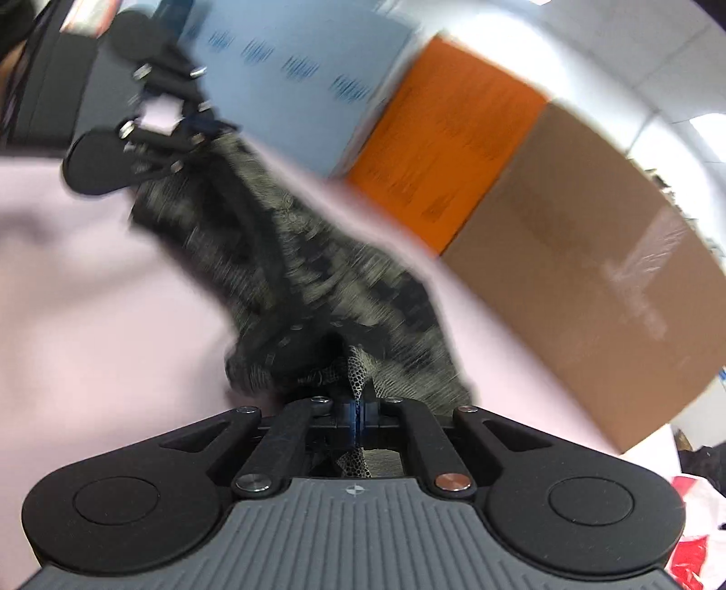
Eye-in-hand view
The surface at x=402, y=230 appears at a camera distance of 48.6 cm.
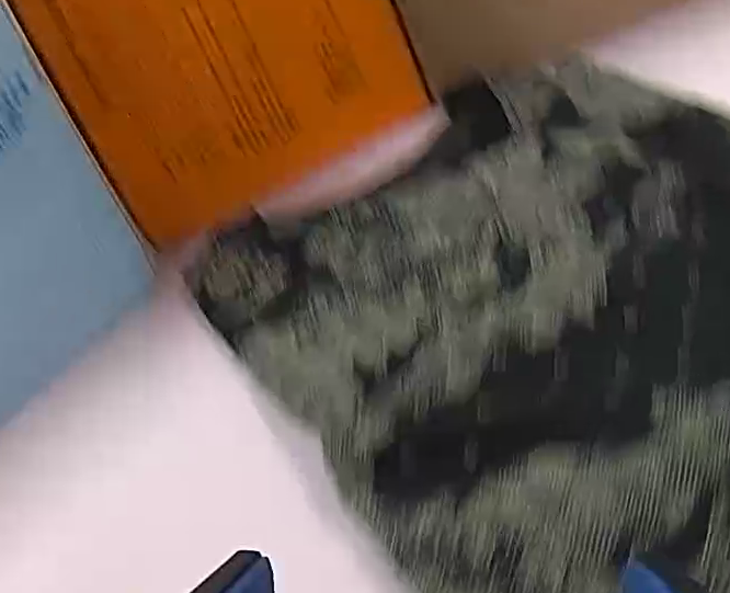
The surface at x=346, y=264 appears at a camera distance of 43.3 cm.
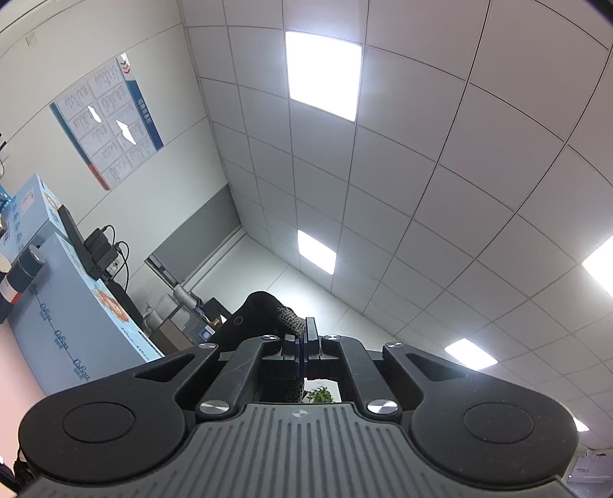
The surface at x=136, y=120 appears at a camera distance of 229.2 cm.
